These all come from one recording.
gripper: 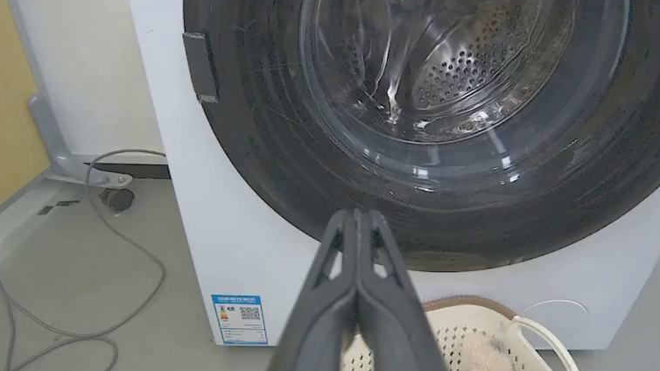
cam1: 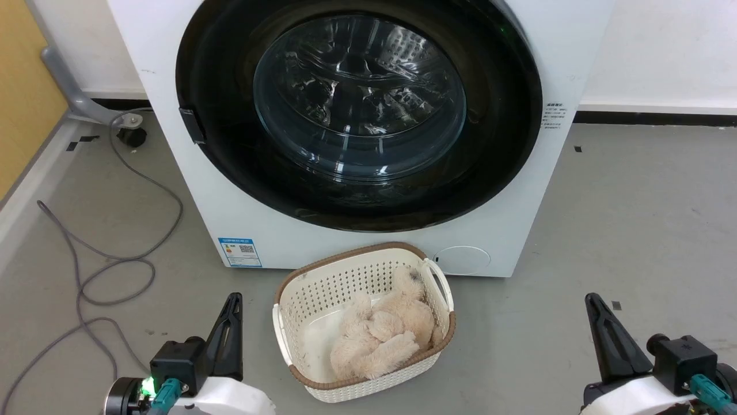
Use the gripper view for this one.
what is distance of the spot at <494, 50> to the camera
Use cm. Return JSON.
{"estimate_cm": 45.0}

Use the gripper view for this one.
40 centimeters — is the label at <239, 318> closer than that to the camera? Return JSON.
{"estimate": false}

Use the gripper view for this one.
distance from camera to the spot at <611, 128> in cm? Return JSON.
{"estimate_cm": 41.0}

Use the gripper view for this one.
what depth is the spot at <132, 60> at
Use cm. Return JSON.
{"estimate_cm": 101.1}

